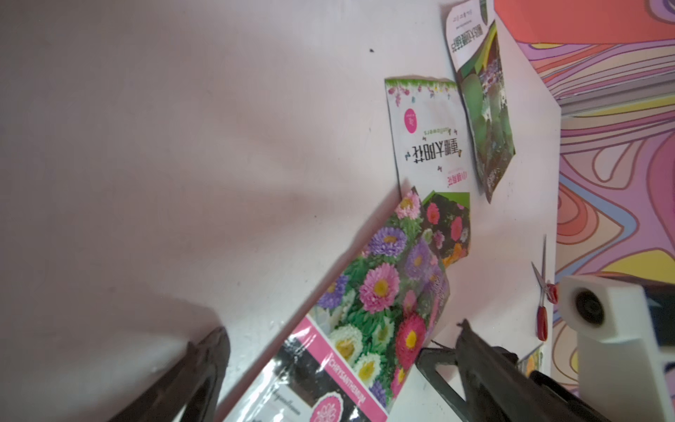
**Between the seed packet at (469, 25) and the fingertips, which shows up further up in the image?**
the seed packet at (469, 25)

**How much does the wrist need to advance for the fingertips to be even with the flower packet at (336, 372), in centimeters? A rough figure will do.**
~2 centimeters

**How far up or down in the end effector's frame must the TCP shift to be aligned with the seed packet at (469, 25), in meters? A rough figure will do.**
up: 0.13 meters

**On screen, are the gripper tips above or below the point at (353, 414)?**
above

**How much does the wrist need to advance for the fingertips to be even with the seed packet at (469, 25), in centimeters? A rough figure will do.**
~21 centimeters

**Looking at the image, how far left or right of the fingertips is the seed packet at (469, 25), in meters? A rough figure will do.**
right: 0.12 meters

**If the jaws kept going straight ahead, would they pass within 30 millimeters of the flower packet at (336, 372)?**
no

